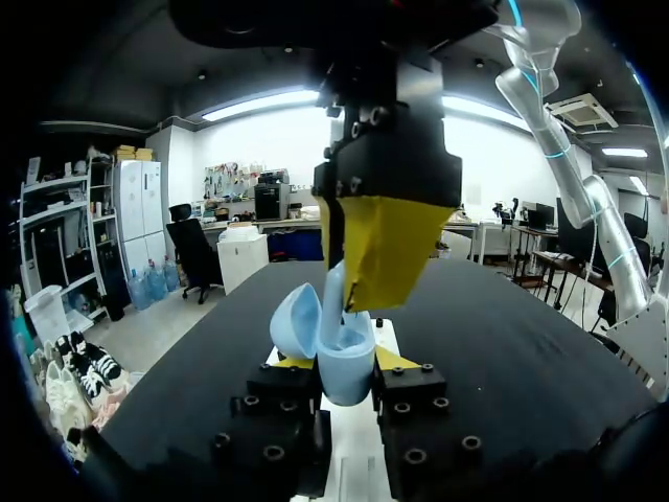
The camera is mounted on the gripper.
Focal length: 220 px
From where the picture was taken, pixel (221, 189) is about 292.4 centimeters away.
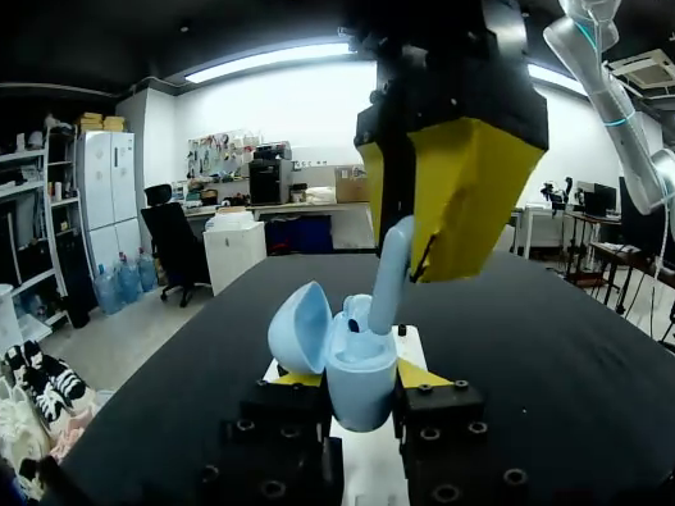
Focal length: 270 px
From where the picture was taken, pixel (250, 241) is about 210.9 centimeters away.
